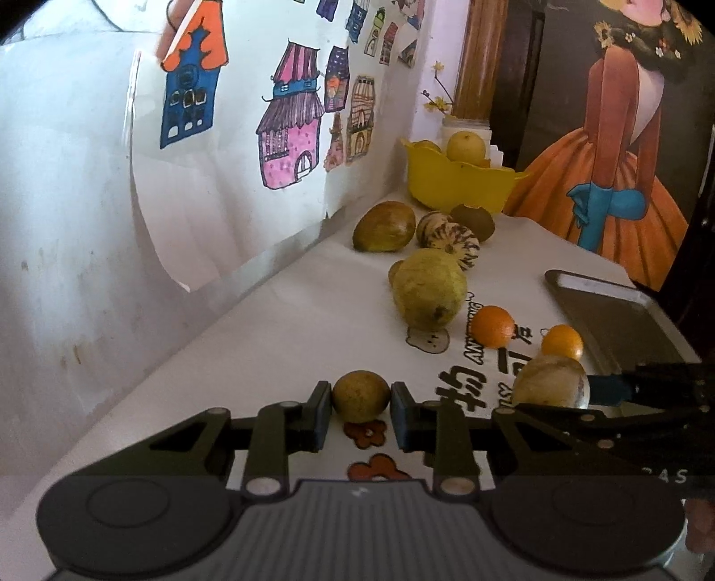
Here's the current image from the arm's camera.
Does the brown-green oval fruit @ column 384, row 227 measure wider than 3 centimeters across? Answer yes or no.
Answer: yes
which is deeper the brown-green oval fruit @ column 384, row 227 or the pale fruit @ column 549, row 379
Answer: the brown-green oval fruit
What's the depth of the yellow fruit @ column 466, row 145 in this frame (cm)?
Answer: 38.4 centimeters
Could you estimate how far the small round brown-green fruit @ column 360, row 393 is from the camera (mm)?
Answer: 143 millimeters
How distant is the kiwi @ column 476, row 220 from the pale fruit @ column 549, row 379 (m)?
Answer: 0.292 meters
